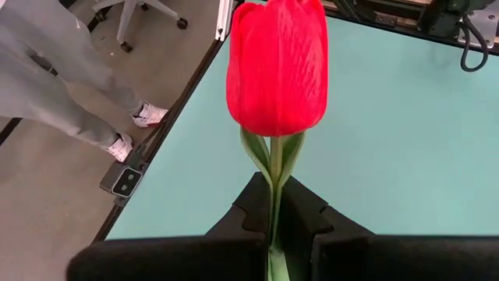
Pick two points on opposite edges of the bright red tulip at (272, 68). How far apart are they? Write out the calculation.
Actual size ≈ 3.3 cm
Opposite edges: (228, 68), (327, 68)
Apparent size = 327 - 228 = 99 px
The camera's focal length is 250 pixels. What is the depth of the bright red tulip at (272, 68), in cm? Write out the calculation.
Distance from the camera = focal length · actual size / apparent size = 250 · 3.3 / 99 = 8.3 cm
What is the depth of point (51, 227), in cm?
128.0
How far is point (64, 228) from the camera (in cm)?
127.0
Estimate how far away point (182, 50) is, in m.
1.629
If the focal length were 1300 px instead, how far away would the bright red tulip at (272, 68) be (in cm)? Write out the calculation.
Distance from the camera = focal length · actual size / apparent size = 1300 · 3.3 / 99 = 43.3 cm
